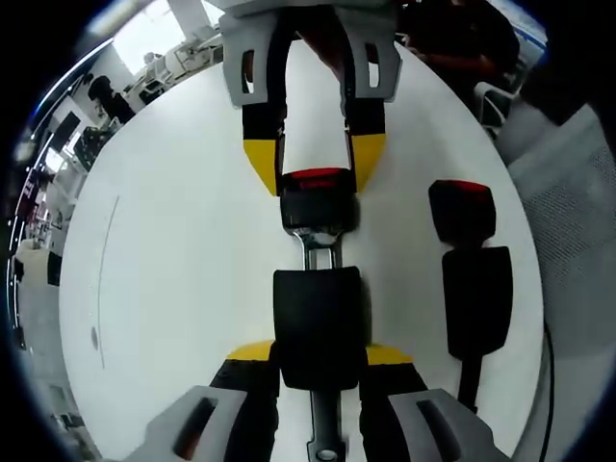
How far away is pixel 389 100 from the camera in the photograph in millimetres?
90

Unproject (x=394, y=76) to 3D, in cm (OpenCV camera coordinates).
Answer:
(4.2, -9.3, 7.8)

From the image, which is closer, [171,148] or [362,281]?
[362,281]

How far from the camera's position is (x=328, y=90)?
0.675ft

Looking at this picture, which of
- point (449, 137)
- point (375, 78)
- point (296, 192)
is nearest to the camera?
point (296, 192)

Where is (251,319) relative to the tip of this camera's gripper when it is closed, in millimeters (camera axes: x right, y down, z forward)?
(-52, -4, 22)

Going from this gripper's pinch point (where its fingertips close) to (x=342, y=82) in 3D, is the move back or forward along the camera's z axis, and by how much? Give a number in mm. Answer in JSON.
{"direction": "back", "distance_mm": 23}

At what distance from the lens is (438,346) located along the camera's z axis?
0.12 meters

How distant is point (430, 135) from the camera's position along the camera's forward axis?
16.8 centimetres

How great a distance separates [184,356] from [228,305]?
0.239 feet

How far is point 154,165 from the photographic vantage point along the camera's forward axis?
0.21 metres

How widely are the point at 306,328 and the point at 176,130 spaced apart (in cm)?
34.5

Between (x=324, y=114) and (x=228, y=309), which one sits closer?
(x=228, y=309)

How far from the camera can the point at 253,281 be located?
0.15 metres

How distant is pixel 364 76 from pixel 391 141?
10.0 cm

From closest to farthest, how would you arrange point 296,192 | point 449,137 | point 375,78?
point 296,192 → point 449,137 → point 375,78

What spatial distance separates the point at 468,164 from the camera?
0.15m

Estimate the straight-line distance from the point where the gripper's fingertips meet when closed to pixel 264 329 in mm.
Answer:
46

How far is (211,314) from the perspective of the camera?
0.465ft

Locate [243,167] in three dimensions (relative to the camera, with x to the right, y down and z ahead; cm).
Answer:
(-7.3, -7.5, 18.0)

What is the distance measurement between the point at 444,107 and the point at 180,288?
1.190ft

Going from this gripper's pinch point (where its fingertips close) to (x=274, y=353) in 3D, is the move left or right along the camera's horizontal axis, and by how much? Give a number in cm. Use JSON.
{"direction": "left", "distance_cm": 2.6}

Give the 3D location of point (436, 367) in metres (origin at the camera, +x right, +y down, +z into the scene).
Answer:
(0.086, 0.088, 0.110)

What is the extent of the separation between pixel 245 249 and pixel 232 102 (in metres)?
0.11

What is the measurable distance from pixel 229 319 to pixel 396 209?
0.504ft

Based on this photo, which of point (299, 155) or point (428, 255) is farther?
point (299, 155)

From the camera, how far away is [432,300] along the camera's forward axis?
0.411ft
